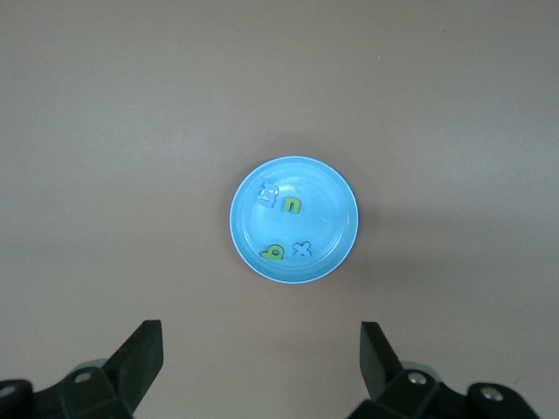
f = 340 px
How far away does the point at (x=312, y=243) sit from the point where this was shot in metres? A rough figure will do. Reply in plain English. Seen from the camera, the point at (x=312, y=243) lies at a depth of 0.55 m.
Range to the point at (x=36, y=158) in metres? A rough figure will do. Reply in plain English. The camera is separated from the point at (x=36, y=158) by 0.53 m.
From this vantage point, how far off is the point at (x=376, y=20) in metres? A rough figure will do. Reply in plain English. The point at (x=376, y=20) has a depth from the camera of 0.52 m.
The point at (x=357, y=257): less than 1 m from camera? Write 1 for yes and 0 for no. 1
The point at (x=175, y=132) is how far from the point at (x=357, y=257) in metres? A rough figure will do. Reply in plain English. The point at (x=357, y=257) and the point at (x=175, y=132) sit about 0.36 m from each other.
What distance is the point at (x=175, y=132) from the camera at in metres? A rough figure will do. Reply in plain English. The distance between the lens and the point at (x=175, y=132) is 0.53 m.
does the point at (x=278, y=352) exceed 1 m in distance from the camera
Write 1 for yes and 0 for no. 0
